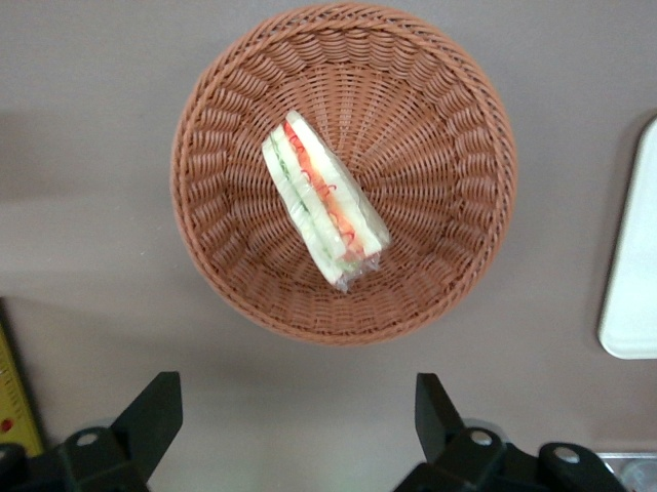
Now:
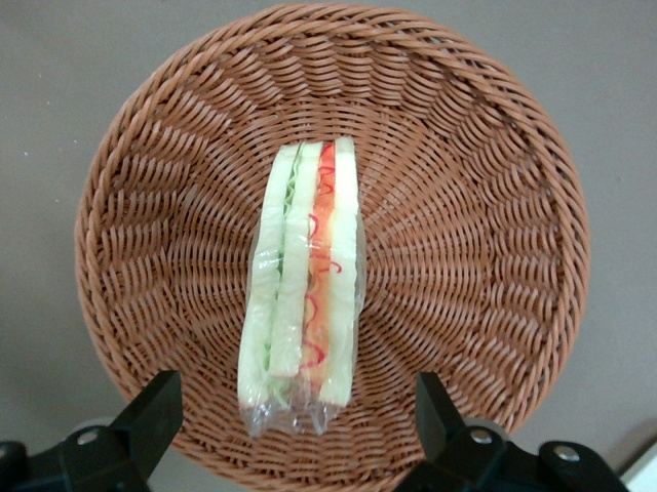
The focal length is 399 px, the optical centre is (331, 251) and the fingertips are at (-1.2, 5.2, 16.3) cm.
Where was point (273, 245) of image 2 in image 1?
[294, 200]
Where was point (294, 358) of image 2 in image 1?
[340, 245]
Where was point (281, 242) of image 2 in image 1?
[297, 195]
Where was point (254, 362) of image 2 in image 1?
[322, 260]
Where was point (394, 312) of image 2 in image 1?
[396, 204]
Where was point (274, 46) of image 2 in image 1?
[252, 60]
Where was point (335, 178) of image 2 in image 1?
[300, 140]
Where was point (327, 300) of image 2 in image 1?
[338, 206]
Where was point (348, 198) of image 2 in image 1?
[313, 146]
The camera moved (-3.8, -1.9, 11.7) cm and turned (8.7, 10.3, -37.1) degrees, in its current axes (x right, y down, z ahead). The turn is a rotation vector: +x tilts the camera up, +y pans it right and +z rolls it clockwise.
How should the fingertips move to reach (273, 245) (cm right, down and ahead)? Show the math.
In image 1: (294, 200)
Lens distortion: small
Corrected for the turn = (294, 200) rotated by (-8.7, -10.3, 37.1) degrees = (246, 221)
Disparity in x = 246 - 273 = -27 px
Pixels from centre = 246 - 331 = -85 px
Depth = (focal length * move right - pixels from centre * move ahead) / disparity = (399 * (-3.8) - (-85) * 11.7) / (-27) = (-1516.2 - (-994.5)) / (-27) = -521.7 / (-27) = 19.3 cm
Right of the camera = (x - centre x) * depth / focal length = (273 - 331) * 19.3 / 399 = -2.8 cm
Down from the camera = (y - centre y) * depth / focal length = (245 - 251) * 19.3 / 399 = -0.3 cm
Offset = (right, down, depth) - fingertips = (-2.8, -0.3, 19.3) - (-1.2, 5.2, 16.3) = (-1.6, -5.5, 3.0) cm
Between the fingers? no
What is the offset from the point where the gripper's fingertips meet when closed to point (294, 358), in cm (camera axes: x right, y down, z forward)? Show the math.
In image 1: (340, 245)
Lens distortion: small
Corrected for the turn = (340, 245) rotated by (-8.7, -10.3, 37.1) degrees = (255, 286)
Disparity in y = 286 - 358 = -72 px
Pixels from centre = 286 - 251 = 35 px
Depth = (focal length * move down - pixels from centre * move ahead) / disparity = (399 * (-1.9) - 35 * 11.7) / (-72) = (-758.1 - 409.5) / (-72) = -1167.6 / (-72) = 16.2 cm
Right of the camera = (x - centre x) * depth / focal length = (294 - 331) * 16.2 / 399 = -1.5 cm
Down from the camera = (y - centre y) * depth / focal length = (358 - 251) * 16.2 / 399 = 4.3 cm
Offset = (right, down, depth) - fingertips = (-1.5, 4.3, 16.2) - (-1.2, 5.2, 16.3) = (-0.3, -0.9, -0.1) cm
Between the fingers? yes
